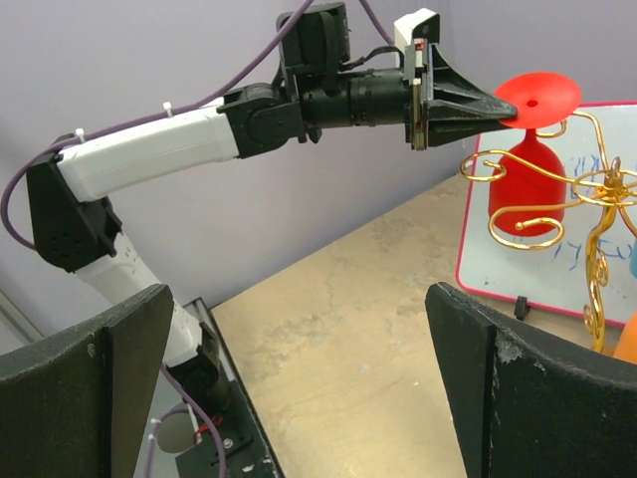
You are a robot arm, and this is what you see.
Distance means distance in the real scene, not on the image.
[INFO] line length the spot at (x=167, y=119) to the spot at (x=450, y=193): 72 centimeters
[INFO] the spot at (x=478, y=81) depth estimate: 95 centimeters
[INFO] the spot at (x=478, y=81)–the spot at (x=608, y=85) distance: 29 centimeters
[INFO] depth at the spot at (x=338, y=310): 80 centimeters
[INFO] the spot at (x=608, y=85) compared to the spot at (x=3, y=33), nearer: the spot at (x=3, y=33)
[INFO] farther from viewpoint the spot at (x=167, y=119) vs the spot at (x=207, y=212): the spot at (x=207, y=212)
[INFO] the spot at (x=450, y=193) camera depth: 100 centimeters
